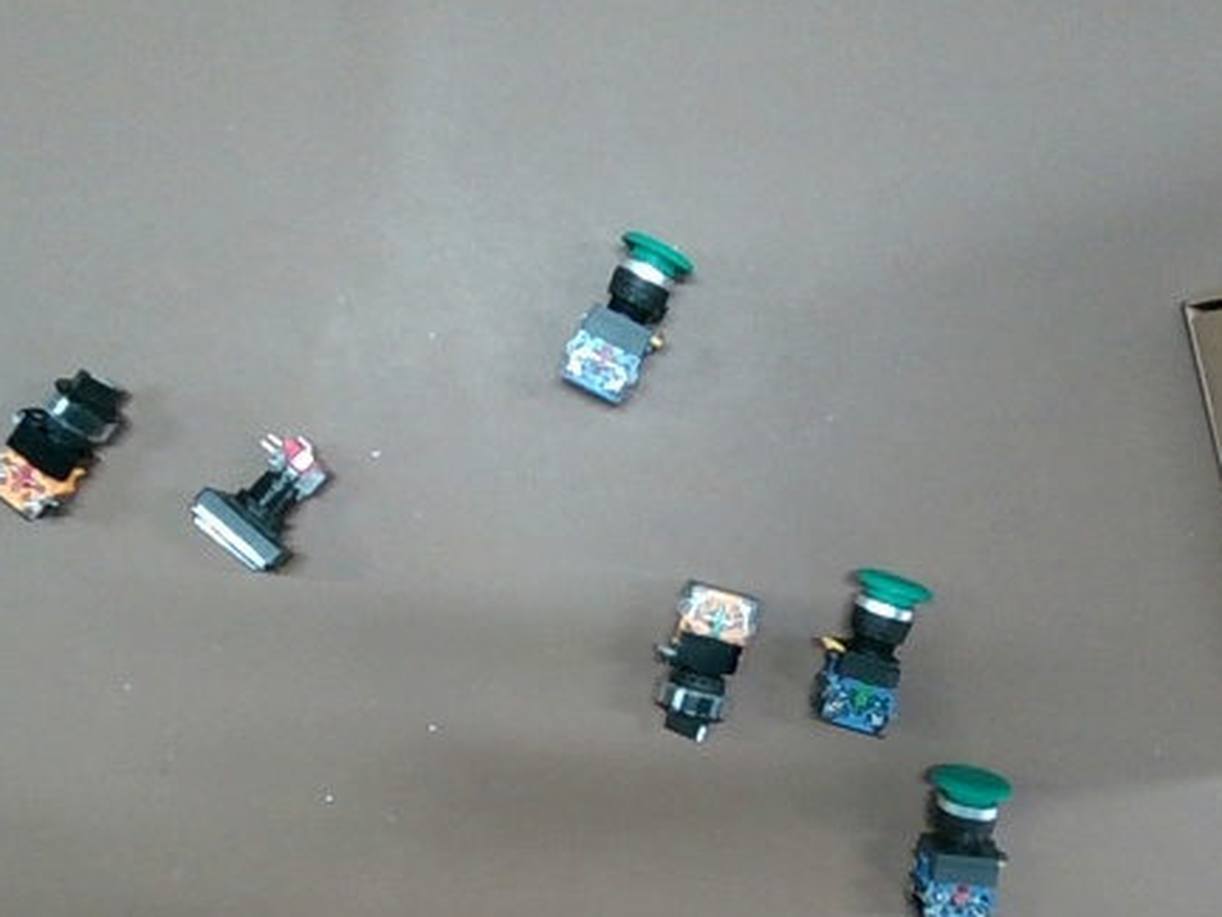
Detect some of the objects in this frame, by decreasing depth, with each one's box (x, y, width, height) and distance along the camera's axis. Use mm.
small black toy figure: [655, 581, 104, 161], 531 mm
small black toy figure: [192, 435, 135, 138], 529 mm
small bottle with green cap: [813, 567, 118, 169], 527 mm
small bottle with green cap: [562, 231, 132, 172], 517 mm

